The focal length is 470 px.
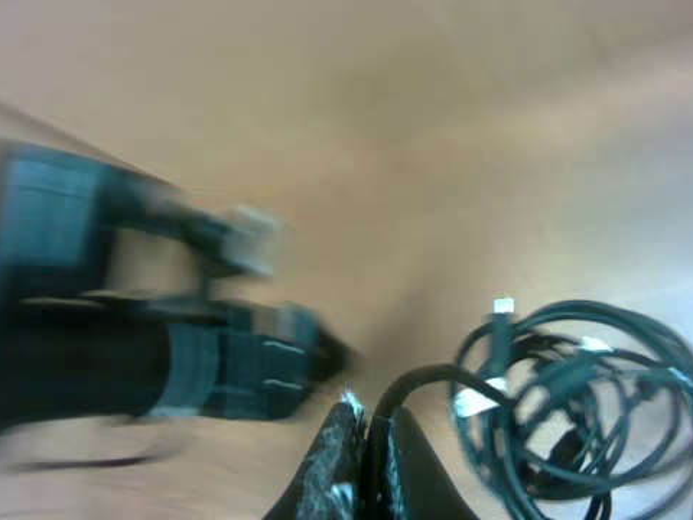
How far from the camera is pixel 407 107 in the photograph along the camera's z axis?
2.040ft

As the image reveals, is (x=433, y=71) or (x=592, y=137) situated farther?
(x=433, y=71)

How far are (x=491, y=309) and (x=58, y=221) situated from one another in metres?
0.41

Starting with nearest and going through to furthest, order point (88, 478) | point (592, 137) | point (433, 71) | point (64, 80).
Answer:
point (592, 137)
point (433, 71)
point (64, 80)
point (88, 478)

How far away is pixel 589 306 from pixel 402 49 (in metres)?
0.34

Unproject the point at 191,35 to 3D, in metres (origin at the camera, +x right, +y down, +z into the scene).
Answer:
(-0.179, -0.262, 0.557)

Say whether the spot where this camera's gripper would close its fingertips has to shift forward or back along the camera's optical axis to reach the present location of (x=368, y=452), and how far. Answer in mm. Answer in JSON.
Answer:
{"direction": "back", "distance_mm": 19}

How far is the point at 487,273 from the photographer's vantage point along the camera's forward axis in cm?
52.1

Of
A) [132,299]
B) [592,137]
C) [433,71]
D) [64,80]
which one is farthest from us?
[64,80]

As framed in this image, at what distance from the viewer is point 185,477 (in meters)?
0.74

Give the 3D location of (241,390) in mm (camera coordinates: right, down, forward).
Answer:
(-59, 74, 272)

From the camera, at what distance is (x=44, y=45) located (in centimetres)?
62.0

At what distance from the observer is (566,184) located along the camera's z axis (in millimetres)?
492

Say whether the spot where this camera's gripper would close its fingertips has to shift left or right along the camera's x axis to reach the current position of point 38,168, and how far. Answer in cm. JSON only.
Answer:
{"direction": "left", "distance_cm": 13.6}

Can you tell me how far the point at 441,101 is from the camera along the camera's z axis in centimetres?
59.8

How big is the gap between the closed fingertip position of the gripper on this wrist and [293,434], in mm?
574

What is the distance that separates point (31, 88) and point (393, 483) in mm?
847

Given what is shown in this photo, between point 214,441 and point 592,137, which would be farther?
point 214,441

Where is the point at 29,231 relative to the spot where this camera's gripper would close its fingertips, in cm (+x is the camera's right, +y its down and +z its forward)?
(-13.9, -4.6, 11.0)

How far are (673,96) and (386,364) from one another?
1.403ft

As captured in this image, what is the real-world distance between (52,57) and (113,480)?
2.261 ft

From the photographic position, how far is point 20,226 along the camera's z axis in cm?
20.3

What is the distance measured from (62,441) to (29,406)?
2.625ft

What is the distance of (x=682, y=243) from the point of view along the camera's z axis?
0.41 meters

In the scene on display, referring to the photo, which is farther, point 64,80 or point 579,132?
point 64,80

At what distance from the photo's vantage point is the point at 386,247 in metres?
0.62

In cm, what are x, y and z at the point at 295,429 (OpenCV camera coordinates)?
(-6.6, 22.5, 63.0)
